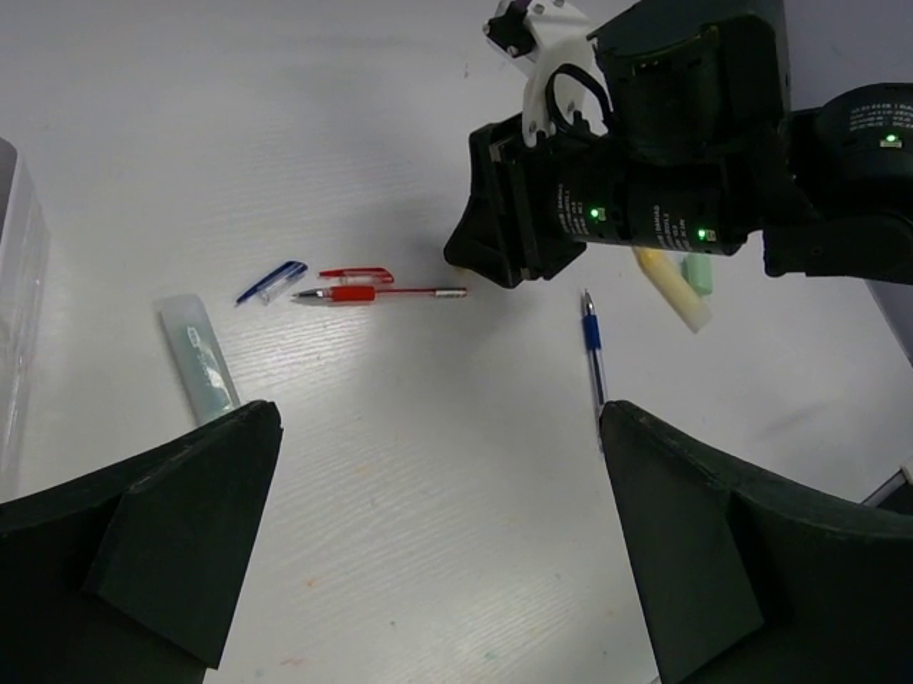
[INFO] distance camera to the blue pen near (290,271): 36.4 cm.
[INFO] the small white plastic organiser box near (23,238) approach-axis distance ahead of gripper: 12.7 cm.
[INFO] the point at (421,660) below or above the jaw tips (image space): Below.
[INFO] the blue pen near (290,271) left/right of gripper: Left.
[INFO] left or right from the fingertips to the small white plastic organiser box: Left.
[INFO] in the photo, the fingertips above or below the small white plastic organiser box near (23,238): Below.
